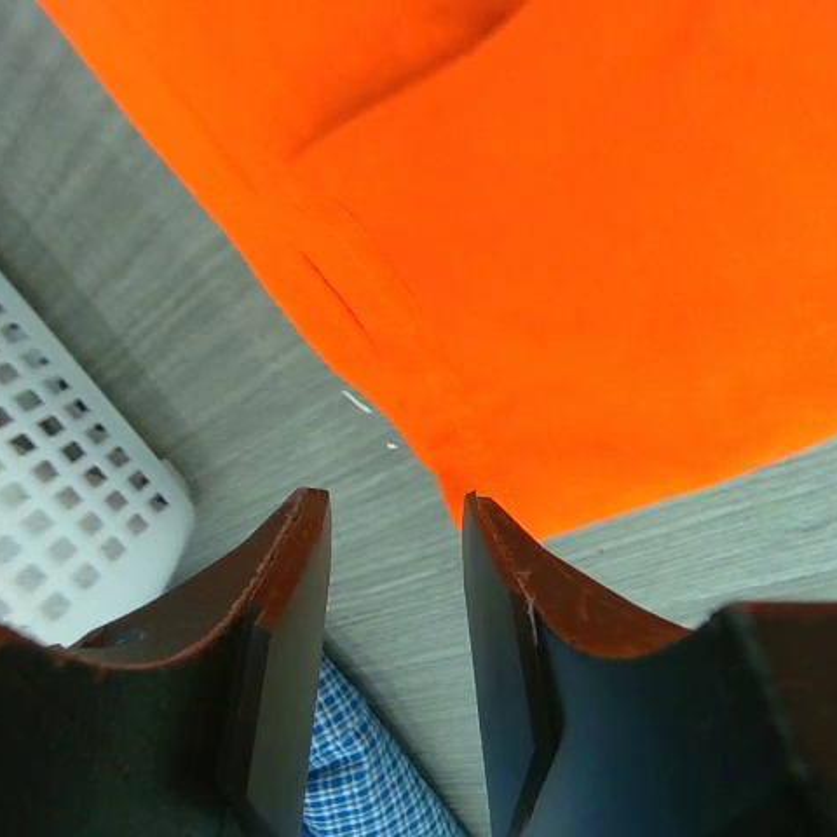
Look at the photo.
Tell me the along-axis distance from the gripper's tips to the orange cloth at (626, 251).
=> Looks like 4.5cm.
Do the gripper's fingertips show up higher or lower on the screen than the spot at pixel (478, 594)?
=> The gripper's fingertips are higher in the picture.
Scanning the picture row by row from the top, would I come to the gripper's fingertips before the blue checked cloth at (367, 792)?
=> Yes.
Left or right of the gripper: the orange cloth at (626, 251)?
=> right
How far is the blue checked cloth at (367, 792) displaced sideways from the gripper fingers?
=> Something like 1.4cm left.
